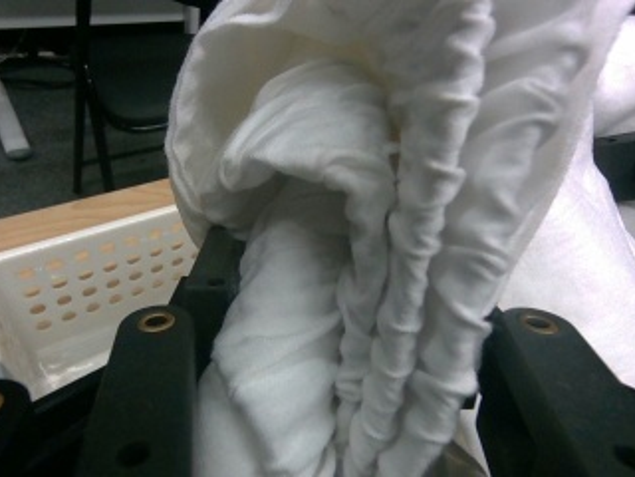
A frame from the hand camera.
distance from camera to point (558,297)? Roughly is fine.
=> Somewhere near 11 centimetres.
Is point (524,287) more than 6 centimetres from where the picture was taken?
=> yes
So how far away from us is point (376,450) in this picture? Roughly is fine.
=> The camera is 7 centimetres from point (376,450).
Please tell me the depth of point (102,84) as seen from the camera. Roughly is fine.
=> Close to 85 centimetres.
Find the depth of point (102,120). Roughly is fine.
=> It's 83 centimetres away.
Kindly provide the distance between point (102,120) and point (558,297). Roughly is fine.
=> Around 91 centimetres, point to point.
